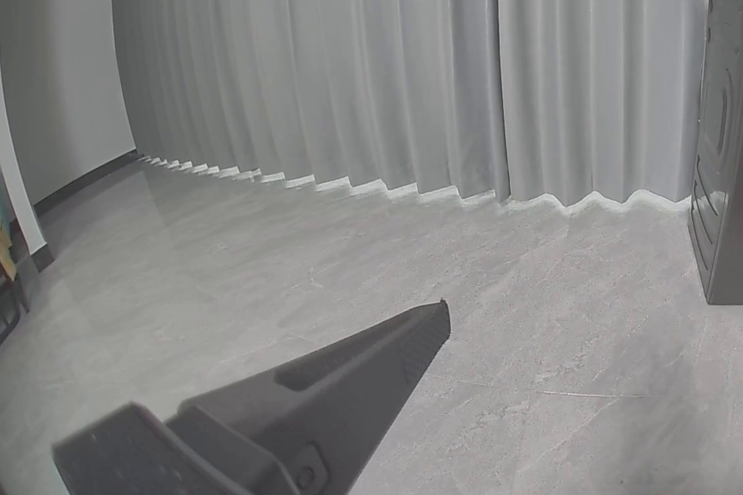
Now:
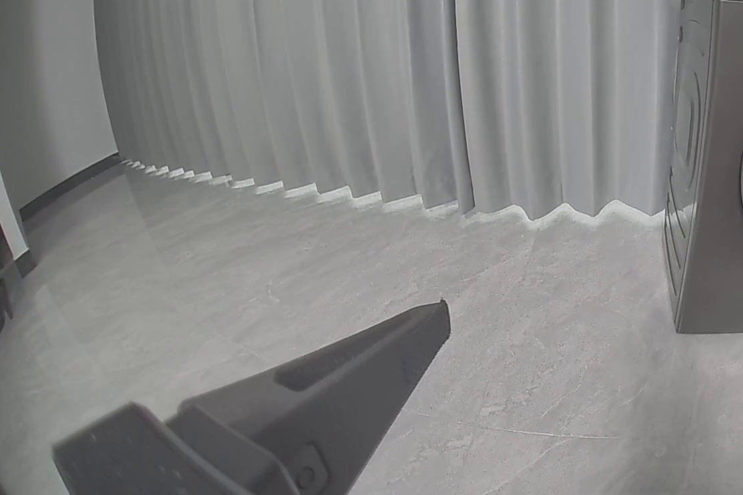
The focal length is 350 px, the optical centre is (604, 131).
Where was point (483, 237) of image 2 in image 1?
[520, 223]
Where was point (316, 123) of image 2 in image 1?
[352, 117]
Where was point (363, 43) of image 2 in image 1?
[404, 41]
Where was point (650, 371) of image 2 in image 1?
[687, 338]
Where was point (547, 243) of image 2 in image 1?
[581, 228]
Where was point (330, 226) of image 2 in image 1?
[368, 216]
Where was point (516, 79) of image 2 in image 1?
[554, 75]
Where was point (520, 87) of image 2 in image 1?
[558, 83]
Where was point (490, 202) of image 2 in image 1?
[525, 191]
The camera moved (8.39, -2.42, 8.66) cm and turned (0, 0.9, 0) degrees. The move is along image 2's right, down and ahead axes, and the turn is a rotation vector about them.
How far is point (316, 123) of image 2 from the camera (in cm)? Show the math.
Match in image 1: (352, 117)
Lens distortion: too large to triangulate
Depth ≈ 113.9 cm
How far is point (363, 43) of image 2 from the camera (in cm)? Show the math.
Match in image 1: (404, 41)
Lens distortion: too large to triangulate
Depth ≈ 100.9 cm
